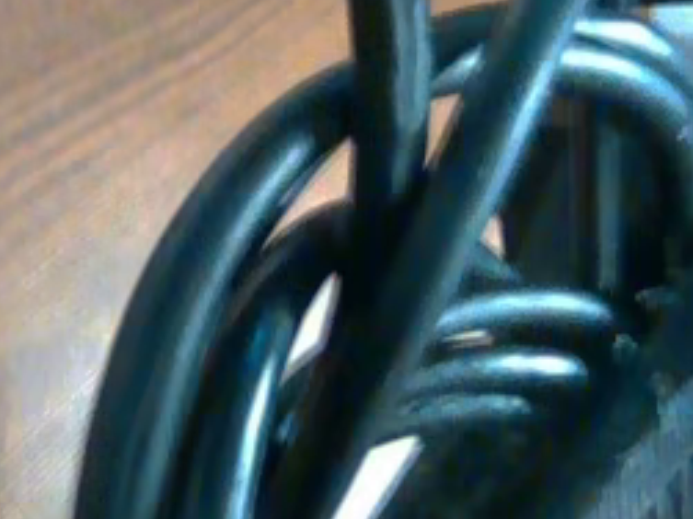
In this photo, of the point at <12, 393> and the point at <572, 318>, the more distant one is the point at <12, 393>.
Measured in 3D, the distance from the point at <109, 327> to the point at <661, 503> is 24.3 cm.
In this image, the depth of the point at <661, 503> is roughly 11.6 cm.
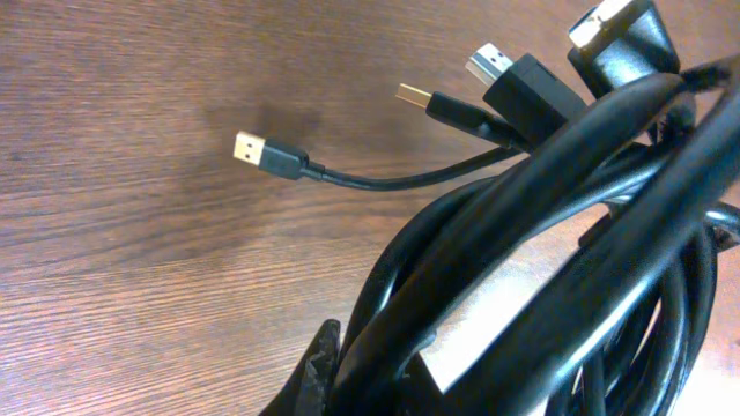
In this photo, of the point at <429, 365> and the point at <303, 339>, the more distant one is the point at <429, 365>.
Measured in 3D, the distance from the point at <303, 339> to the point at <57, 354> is 10.6 cm.
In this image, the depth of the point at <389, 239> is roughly 22.1 cm.
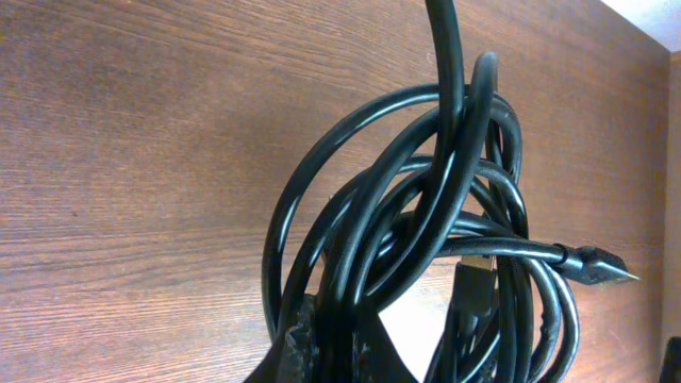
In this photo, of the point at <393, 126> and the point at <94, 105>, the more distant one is the point at <393, 126>.
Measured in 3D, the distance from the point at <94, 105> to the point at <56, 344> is 15.1 cm.
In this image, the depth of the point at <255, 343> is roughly 27.7 cm.
